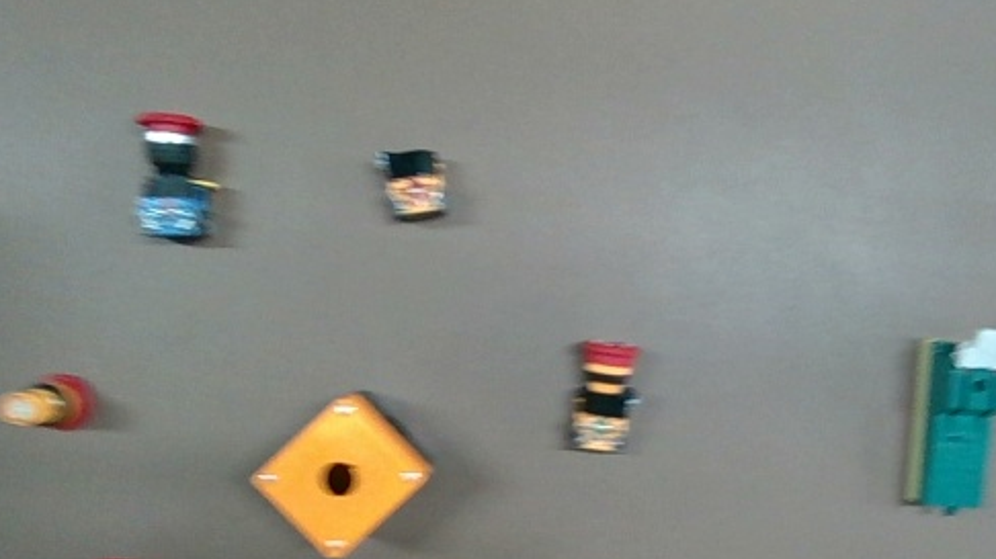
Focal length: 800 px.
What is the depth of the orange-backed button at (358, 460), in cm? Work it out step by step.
Real size ≈ 8.7 cm
Opposite edges: (293, 523), (395, 425)
Size in pixels = √((395 - 293)² + (523 - 425)²) = 141 px
Depth = focal length · real size / size in pixels = 800 · 8.7 / 141 = 49.4 cm
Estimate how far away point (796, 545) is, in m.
0.59
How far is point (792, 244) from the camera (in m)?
0.57
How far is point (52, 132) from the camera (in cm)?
52.5
